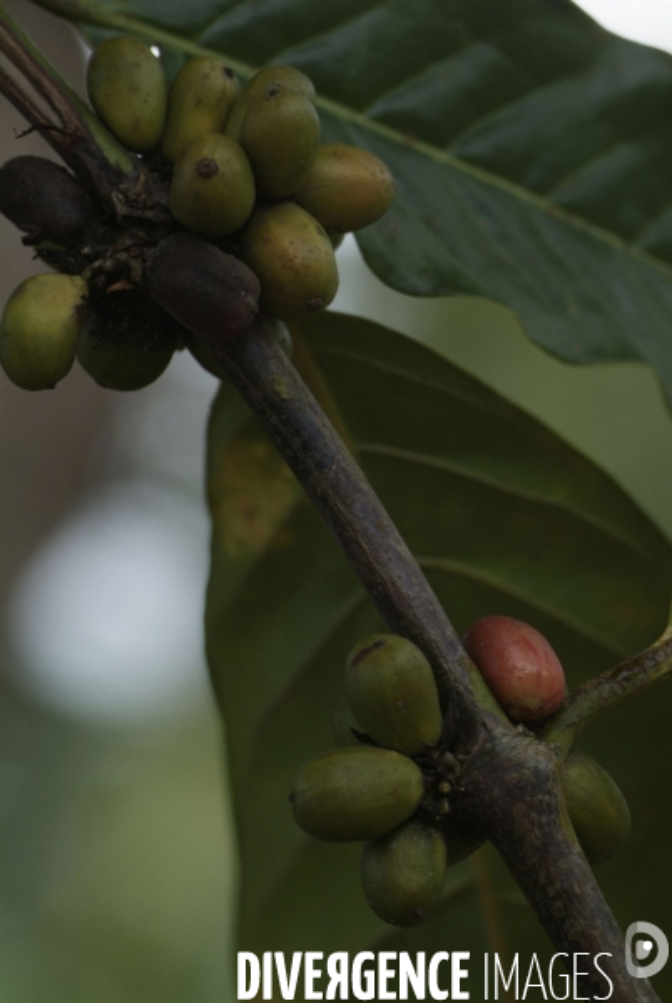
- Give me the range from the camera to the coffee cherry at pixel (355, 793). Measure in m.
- 0.173 metres
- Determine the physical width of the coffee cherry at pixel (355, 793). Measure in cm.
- 1.0 centimetres
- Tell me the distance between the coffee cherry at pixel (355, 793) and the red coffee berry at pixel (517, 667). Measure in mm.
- 25 millimetres
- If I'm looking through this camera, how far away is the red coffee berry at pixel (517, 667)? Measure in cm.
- 18.4 centimetres
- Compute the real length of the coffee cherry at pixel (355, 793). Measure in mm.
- 15 millimetres
